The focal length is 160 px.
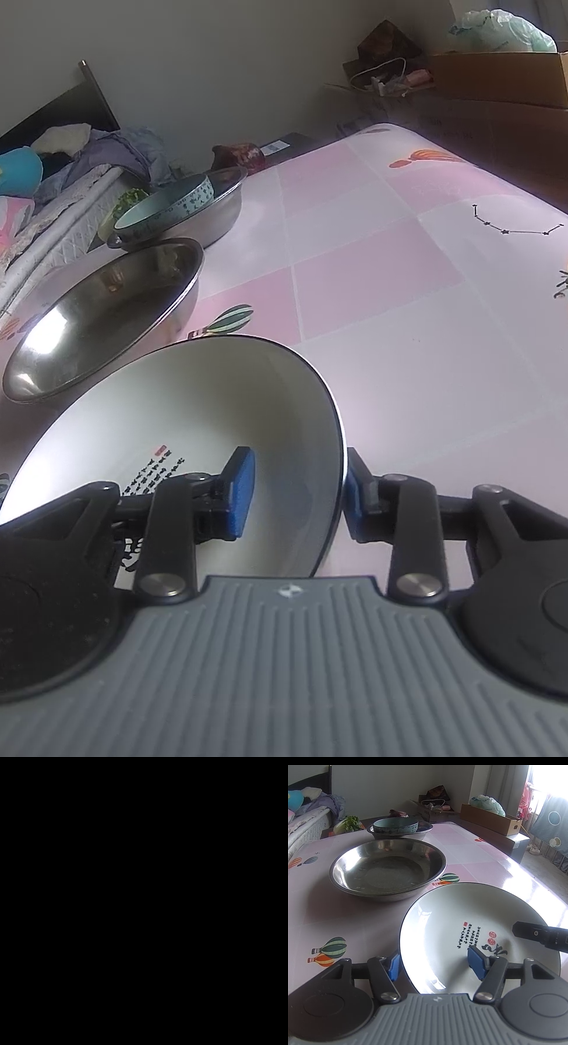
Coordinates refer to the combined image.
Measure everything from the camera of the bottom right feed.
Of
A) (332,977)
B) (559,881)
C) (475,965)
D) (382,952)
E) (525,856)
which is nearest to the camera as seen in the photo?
(332,977)

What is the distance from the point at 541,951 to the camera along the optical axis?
14.8 centimetres

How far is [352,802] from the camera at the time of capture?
1.398 meters

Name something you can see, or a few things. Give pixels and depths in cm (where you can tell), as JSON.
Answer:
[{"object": "white plate", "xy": [457, 920], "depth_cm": 19.2}, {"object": "steel basin", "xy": [388, 868], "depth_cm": 29.3}, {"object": "light blue bowl", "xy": [395, 825]}]

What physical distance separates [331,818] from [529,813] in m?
2.814

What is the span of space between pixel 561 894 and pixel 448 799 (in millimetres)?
1590

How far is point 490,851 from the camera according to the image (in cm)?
40.8

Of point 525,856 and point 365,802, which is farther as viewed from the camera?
point 525,856

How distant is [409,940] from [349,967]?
77mm

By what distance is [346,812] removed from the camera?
145.2 centimetres

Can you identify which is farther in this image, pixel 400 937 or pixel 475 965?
pixel 400 937

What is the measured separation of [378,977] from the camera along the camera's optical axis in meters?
0.074

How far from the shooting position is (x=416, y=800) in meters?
1.677

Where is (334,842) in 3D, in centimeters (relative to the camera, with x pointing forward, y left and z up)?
(41.4, 29.2, 19.7)

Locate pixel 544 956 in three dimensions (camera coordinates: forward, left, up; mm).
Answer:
(141, -133, -58)

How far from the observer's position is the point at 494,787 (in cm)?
119.2

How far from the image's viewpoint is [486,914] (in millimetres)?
200

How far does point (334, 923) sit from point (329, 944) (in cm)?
3.6
